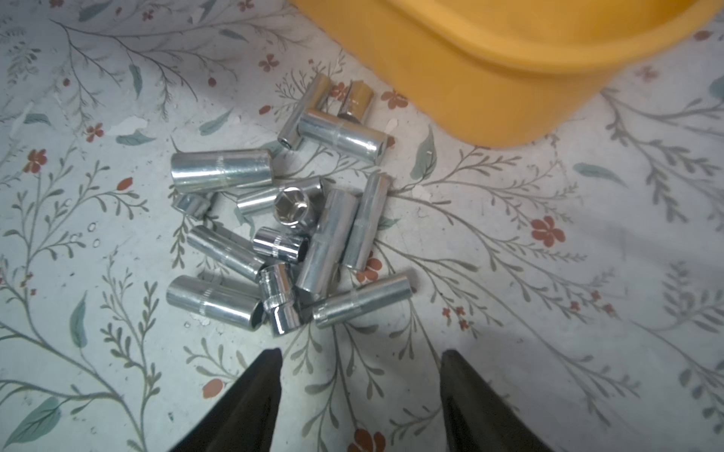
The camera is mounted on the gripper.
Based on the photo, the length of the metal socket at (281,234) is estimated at 1.1 inches.
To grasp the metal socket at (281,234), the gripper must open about 0.6 inches.
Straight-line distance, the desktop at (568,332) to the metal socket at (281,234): 5.5 inches.
